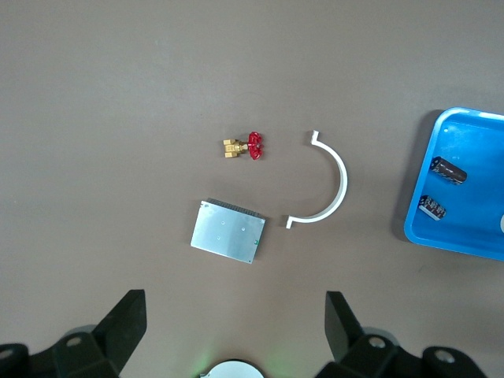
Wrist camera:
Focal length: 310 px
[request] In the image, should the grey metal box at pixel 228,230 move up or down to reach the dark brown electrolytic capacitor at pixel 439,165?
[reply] up
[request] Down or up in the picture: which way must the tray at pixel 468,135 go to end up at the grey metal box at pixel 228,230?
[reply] down
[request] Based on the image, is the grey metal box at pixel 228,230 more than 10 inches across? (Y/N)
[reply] N
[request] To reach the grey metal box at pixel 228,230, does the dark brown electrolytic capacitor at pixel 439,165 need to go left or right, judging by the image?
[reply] left
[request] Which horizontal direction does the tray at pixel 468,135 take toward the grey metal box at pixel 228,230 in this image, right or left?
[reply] left
